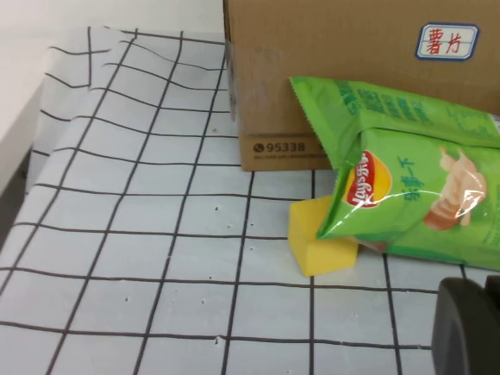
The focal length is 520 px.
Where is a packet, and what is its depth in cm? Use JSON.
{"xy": [445, 181], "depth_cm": 29.1}
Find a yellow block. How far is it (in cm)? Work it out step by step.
Location: (319, 256)
Edges: (312, 199), (330, 271)
Size in the image = √((330 − 312)² + (271 − 199)²) = 74 px
True size ≈ 4.9 cm
Distance from the camera = focal length × true size / size in the image = 520 × 4.9 / 74 = 34.4 cm
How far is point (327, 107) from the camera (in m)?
0.329
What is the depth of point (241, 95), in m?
0.371
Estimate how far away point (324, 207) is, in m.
0.334
